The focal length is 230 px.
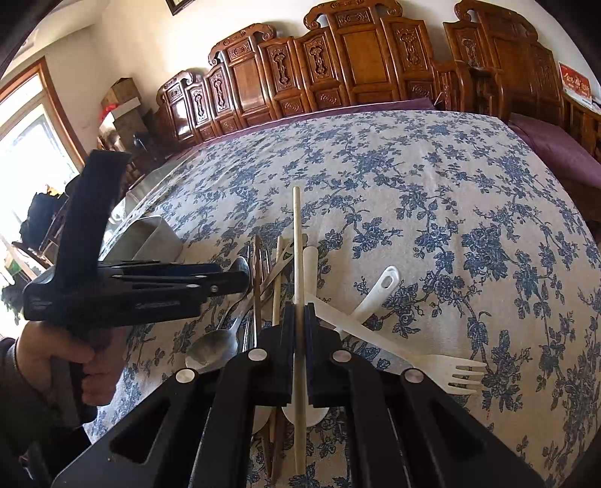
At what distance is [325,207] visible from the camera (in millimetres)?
265

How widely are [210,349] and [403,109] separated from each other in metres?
1.048

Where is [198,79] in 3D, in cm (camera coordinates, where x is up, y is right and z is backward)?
(125.6, -72.5, -120.4)

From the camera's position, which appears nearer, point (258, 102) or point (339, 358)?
point (339, 358)

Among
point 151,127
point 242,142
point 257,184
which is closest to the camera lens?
point 257,184

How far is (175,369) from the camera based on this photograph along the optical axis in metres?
0.174

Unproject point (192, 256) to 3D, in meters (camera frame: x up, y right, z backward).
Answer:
(-0.004, -0.141, -0.286)

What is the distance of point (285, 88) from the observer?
3.495ft

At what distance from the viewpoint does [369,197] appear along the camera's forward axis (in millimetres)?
255

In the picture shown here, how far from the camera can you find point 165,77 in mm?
1245

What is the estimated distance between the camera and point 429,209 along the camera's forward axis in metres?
0.213

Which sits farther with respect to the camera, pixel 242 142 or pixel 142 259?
pixel 242 142

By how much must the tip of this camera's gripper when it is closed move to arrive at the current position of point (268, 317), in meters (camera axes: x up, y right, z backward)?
(-0.017, -0.027, -0.059)

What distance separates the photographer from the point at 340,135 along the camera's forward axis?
415mm

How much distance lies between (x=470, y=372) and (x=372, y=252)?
132mm

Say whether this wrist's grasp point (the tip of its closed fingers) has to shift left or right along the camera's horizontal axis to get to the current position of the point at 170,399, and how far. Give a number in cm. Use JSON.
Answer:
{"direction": "left", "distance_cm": 4.0}

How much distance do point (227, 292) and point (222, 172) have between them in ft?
1.239

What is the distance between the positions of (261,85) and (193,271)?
136.2 centimetres

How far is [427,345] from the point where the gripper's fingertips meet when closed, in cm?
9.0

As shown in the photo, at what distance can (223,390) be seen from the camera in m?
0.058

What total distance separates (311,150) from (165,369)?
407 mm

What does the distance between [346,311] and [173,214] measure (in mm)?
398

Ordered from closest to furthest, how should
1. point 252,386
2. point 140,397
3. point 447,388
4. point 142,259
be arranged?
point 252,386, point 447,388, point 140,397, point 142,259

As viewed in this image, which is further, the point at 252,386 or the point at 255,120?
the point at 255,120

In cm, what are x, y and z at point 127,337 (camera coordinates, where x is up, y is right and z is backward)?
(-10.5, -21.6, -21.7)

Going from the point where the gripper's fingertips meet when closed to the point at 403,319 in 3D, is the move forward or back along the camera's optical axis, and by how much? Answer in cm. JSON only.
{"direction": "forward", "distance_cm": 2.1}

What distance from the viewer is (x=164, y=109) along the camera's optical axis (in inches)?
56.79
